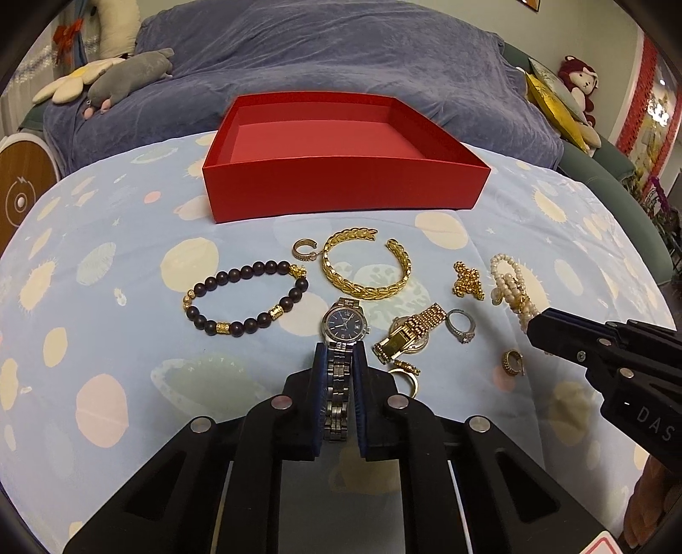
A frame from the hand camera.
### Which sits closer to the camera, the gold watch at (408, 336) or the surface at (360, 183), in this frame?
the gold watch at (408, 336)

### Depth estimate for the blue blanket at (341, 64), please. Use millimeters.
785 mm

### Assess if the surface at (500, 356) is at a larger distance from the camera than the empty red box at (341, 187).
no

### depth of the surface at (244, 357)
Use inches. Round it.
5 in

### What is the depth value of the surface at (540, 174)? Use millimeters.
381 mm

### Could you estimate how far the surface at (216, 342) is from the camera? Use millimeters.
130 mm

